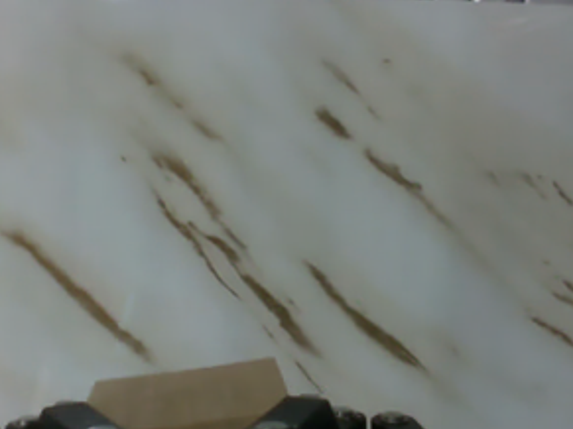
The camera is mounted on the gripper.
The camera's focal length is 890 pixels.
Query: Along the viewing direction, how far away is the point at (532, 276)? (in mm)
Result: 419 mm
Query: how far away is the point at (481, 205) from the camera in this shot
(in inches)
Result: 16 in
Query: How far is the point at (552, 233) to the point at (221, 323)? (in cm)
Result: 16 cm
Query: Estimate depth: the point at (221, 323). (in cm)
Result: 41 cm
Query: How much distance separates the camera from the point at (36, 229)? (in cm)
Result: 40 cm
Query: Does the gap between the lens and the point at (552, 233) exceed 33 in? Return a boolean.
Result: false
